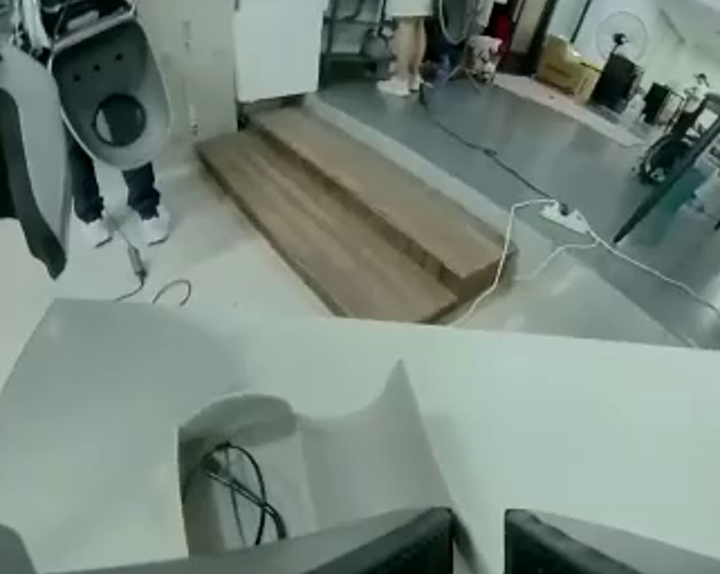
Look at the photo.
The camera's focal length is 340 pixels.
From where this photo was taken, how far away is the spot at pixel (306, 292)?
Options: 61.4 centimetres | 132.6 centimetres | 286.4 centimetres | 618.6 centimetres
132.6 centimetres
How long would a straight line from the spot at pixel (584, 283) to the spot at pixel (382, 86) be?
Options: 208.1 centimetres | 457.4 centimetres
208.1 centimetres
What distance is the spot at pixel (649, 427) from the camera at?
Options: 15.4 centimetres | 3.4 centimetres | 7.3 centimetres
15.4 centimetres
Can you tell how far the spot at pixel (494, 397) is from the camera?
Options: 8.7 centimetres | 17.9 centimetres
17.9 centimetres
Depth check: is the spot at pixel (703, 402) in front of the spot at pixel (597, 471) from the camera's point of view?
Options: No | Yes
No
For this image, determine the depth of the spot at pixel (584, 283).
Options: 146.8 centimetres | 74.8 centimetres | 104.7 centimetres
104.7 centimetres
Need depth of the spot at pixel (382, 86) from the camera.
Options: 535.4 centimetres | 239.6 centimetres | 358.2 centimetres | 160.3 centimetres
239.6 centimetres
